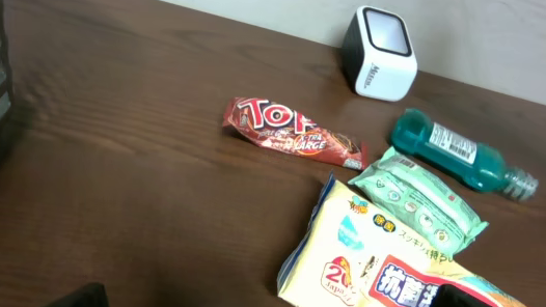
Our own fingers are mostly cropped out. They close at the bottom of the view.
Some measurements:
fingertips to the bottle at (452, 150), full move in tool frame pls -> right: 219 millimeters, down: 67 millimeters, forward: 304 millimeters
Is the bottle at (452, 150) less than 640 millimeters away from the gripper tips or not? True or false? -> true
